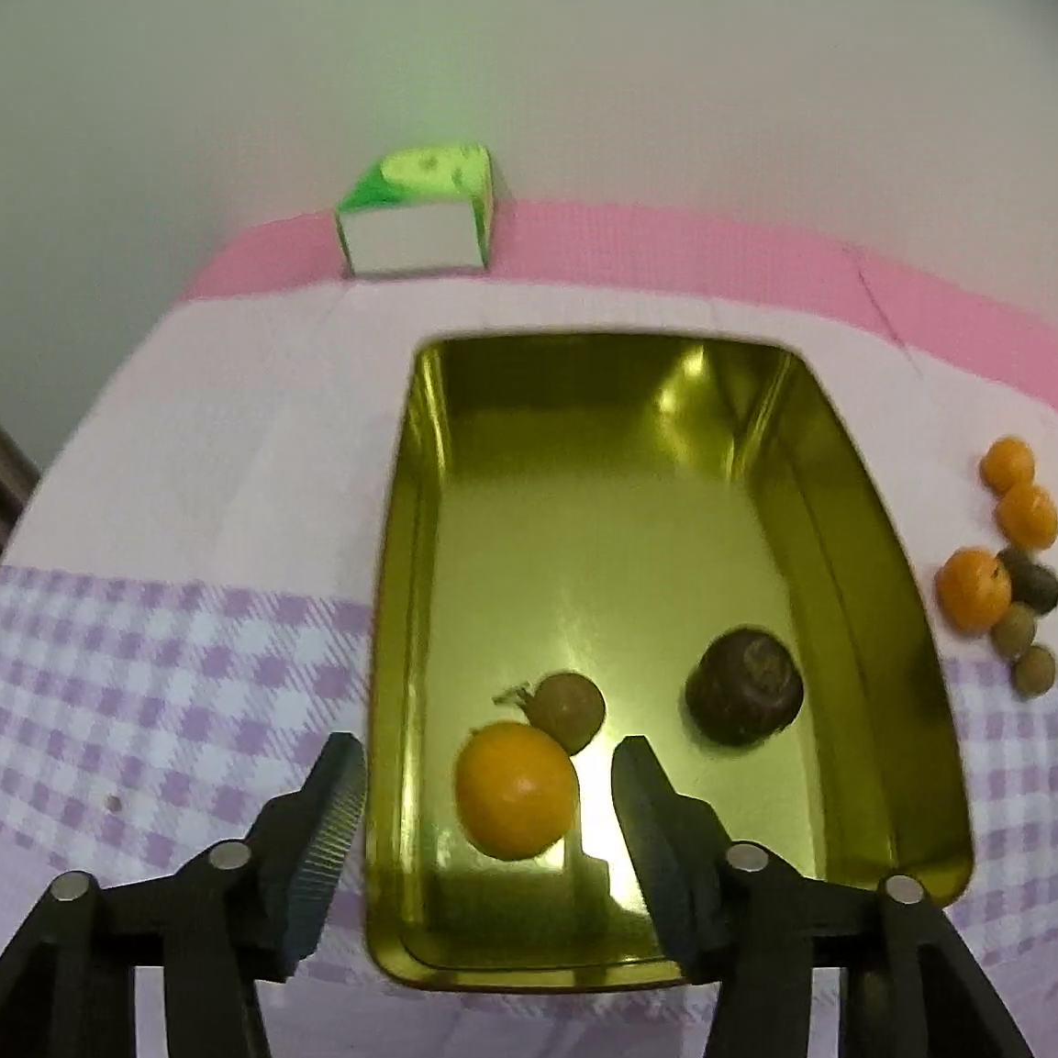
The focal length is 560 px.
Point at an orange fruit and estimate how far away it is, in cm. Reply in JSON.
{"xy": [516, 783], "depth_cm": 14.5}
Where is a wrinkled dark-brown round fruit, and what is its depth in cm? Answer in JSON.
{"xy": [745, 688], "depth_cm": 16.3}
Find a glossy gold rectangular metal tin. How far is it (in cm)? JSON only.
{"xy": [602, 502], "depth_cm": 22.9}
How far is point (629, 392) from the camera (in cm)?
24.3
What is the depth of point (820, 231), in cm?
34.8
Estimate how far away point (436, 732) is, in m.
0.186
